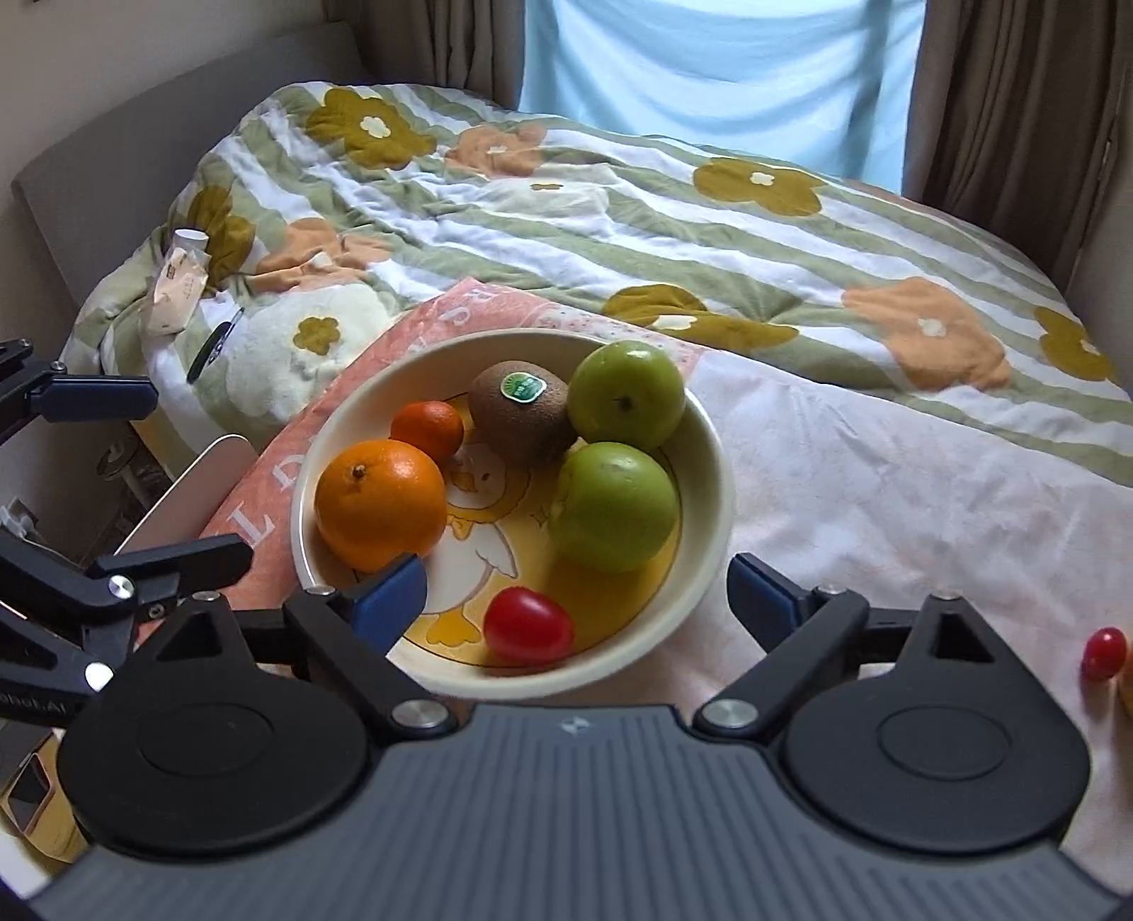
the red tomato at pixel (529, 628)_width - 34 millimeters
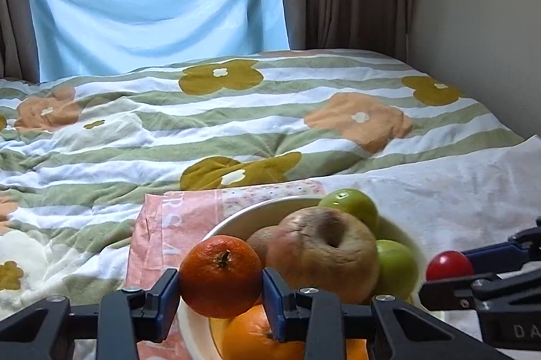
the orange at pixel (222, 272)_width - 33 millimeters
